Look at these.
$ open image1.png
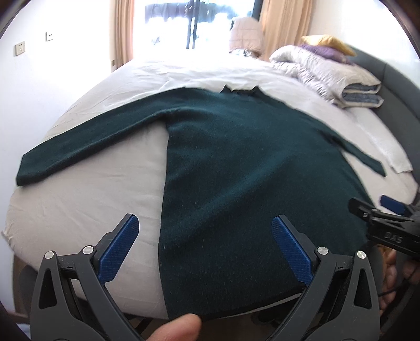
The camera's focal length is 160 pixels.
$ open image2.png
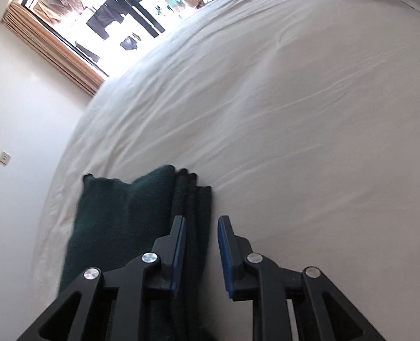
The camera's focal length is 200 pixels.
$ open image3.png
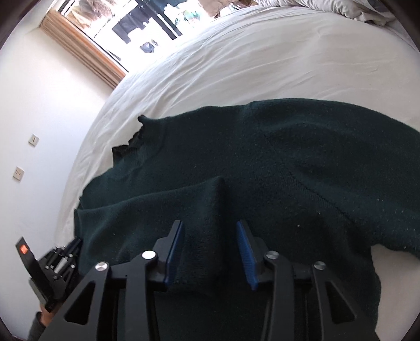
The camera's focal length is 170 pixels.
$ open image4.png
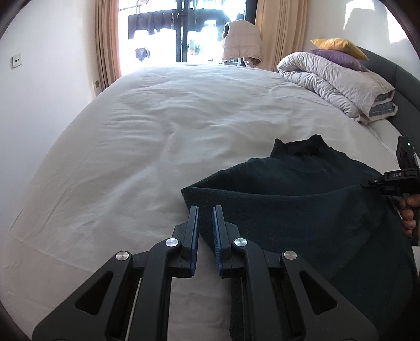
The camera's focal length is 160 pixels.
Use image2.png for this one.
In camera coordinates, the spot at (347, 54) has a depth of 188 millimetres.
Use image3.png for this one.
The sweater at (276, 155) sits 131 millimetres from the camera.
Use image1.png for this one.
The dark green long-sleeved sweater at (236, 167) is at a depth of 309 millimetres.
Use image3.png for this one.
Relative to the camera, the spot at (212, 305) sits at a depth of 93 millimetres.
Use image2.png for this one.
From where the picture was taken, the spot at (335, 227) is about 121 millimetres away.
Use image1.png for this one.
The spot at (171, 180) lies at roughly 287 millimetres from the camera.
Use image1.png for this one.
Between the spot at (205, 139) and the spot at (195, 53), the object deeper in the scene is the spot at (195, 53).
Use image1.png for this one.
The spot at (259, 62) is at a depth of 1346 millimetres.
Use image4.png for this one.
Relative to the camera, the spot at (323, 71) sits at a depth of 787 millimetres.
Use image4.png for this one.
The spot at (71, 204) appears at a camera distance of 174 millimetres.
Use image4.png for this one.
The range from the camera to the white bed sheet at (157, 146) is 285 millimetres.
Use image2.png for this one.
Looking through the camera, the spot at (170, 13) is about 2164 millimetres away.
